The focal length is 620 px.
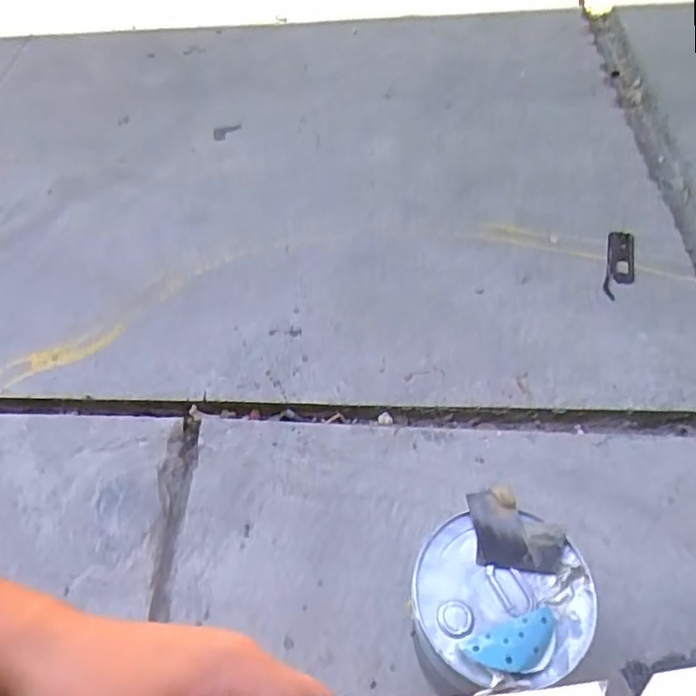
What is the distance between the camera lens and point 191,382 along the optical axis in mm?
1566

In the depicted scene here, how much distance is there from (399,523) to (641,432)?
601 mm

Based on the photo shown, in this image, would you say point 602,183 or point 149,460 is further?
point 602,183

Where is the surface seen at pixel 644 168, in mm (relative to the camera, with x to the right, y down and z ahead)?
(910, -551, 1901)

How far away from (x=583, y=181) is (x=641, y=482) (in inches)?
37.10

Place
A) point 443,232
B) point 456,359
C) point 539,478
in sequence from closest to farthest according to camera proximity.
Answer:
point 539,478 < point 456,359 < point 443,232

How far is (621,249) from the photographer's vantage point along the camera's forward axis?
171.6cm

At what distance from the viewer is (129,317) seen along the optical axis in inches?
65.59

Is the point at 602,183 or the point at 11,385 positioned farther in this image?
the point at 602,183

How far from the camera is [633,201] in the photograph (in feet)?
5.958

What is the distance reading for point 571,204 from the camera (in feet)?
6.047

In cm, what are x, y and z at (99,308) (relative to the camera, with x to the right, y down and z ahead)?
(-68.5, -10.8, 170.7)

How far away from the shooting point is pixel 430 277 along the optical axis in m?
1.699

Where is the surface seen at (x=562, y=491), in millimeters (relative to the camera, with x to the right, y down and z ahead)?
(480, 320, 1384)

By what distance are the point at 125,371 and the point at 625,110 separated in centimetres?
183.3

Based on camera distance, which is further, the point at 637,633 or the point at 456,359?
the point at 456,359

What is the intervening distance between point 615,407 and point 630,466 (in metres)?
0.142

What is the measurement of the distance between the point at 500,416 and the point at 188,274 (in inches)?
36.48

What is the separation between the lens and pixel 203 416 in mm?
1534

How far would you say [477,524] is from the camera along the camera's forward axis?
98.2 cm

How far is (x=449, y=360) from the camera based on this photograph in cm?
156.0

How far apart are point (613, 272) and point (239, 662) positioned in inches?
64.93

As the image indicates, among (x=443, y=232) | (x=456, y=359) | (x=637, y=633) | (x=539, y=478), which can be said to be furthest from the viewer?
(x=443, y=232)
